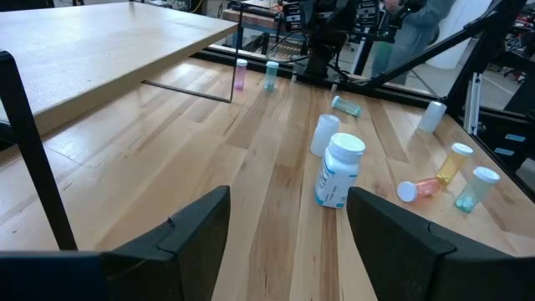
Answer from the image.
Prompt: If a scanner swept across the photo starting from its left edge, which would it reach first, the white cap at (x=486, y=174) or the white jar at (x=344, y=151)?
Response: The white jar.

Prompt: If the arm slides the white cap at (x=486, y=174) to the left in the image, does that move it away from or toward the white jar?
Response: Toward.

